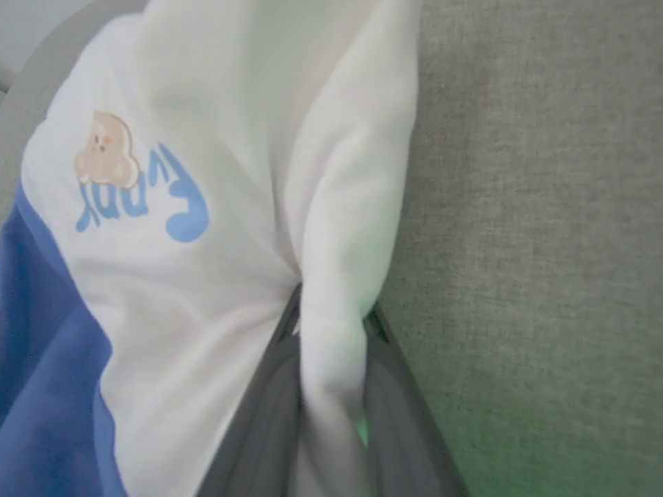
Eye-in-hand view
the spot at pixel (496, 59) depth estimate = 4.6 in
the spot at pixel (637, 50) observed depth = 3.8 in
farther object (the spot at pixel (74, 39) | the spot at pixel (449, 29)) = the spot at pixel (74, 39)
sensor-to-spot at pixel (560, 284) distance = 3.6 in
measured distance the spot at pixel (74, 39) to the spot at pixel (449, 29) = 15.5 in
